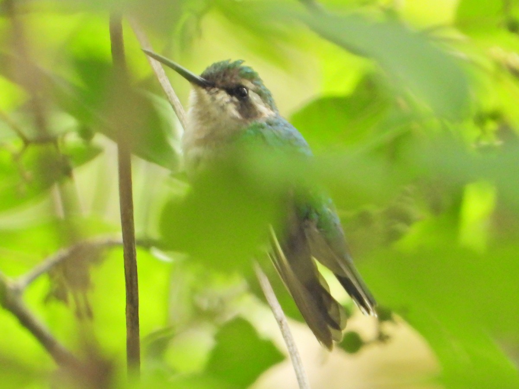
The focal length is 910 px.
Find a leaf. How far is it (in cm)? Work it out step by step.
Position in the image: (401, 59)
Edges: (303, 15), (468, 98)
Span in the image = sqrt((468 - 303)**2 + (98 - 15)**2) = 185 px
True span ~ 3.6 cm
Distance from the camera = focal length * true span / span in the image = 910 * 3.6 / 185 = 17.7 cm
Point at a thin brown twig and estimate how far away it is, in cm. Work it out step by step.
Position in the image: (127, 209)
Edges: (114, 12), (135, 375)
Span in the image = sqrt((135 - 114)**2 + (375 - 12)**2) = 364 px
True span ~ 9.0 cm
Distance from the camera = focal length * true span / span in the image = 910 * 9.0 / 364 = 22.5 cm
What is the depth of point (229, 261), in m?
0.18
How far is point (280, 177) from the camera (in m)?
0.18
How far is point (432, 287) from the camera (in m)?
0.18
